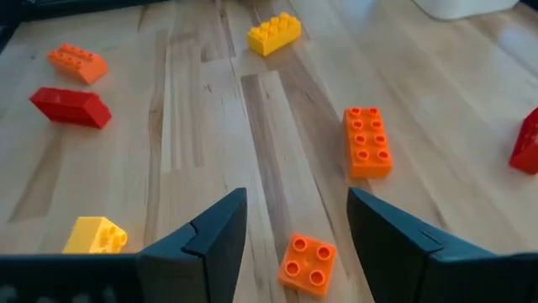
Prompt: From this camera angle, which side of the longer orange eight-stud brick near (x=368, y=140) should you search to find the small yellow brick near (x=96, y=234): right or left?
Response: Left.

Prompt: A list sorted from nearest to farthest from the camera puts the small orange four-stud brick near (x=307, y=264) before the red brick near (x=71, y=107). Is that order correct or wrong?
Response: Correct.

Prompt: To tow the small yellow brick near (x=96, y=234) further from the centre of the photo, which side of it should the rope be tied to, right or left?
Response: Left.

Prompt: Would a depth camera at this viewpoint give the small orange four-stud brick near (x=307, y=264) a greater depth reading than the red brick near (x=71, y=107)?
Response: No.

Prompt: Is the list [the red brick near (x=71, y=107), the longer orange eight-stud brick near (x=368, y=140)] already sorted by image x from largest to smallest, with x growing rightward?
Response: No.

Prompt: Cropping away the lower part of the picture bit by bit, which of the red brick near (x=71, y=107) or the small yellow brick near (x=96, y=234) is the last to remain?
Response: The red brick.

